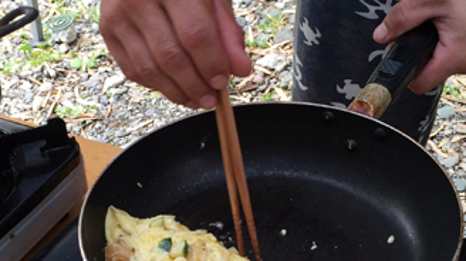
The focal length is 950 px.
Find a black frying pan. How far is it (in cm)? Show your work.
Position in the image: (303, 219)
Endpoints: (81, 213), (459, 233)
Apparent size = √((459 - 81)² + (233 - 213)²) = 379 px
Physical size ≈ 29.7 cm
Distance from the camera = focal length × physical size / apparent size = 950 × 29.7 / 379 = 74.4 cm
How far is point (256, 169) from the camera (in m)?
0.810
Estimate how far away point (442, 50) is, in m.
0.745
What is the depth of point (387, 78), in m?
0.715
